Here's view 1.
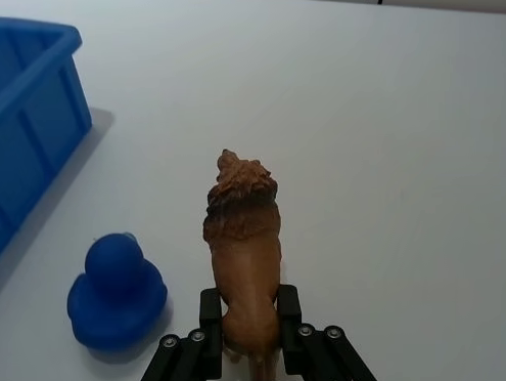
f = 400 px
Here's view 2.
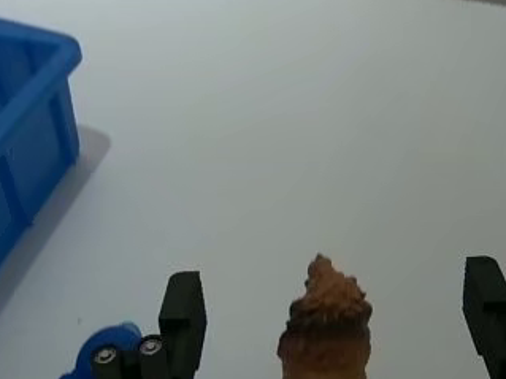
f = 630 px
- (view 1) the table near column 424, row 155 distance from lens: 0.30 meters
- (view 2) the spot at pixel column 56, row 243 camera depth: 0.33 meters
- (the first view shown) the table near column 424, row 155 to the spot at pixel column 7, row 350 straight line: 0.29 meters
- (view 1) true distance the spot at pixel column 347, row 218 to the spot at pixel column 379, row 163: 0.06 meters
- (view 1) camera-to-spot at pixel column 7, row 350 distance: 0.19 meters
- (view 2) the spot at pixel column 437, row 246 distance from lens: 0.33 meters
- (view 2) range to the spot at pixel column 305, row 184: 0.36 meters
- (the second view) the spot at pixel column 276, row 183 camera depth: 0.36 meters
